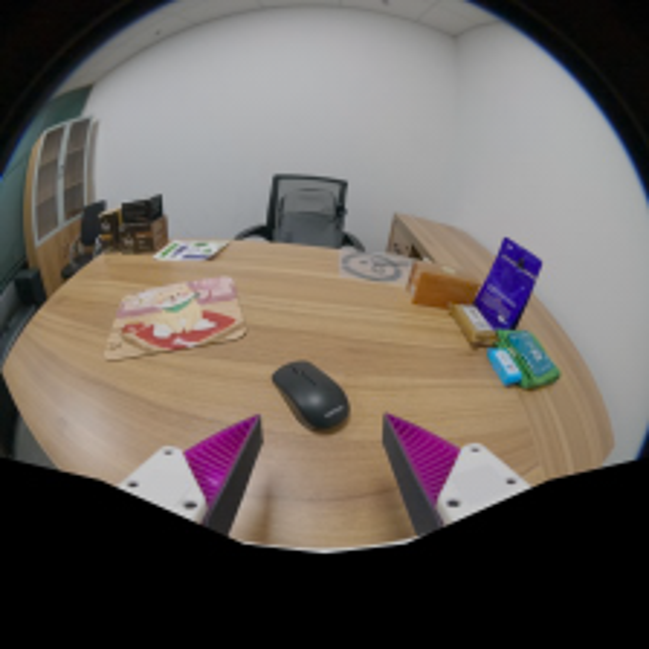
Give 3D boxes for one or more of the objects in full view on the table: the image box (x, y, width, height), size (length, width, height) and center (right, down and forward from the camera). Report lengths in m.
black computer mouse: [272, 362, 79, 70], [0.097, 0.053, 0.033], [-0.018, 0.085, 0.289] m

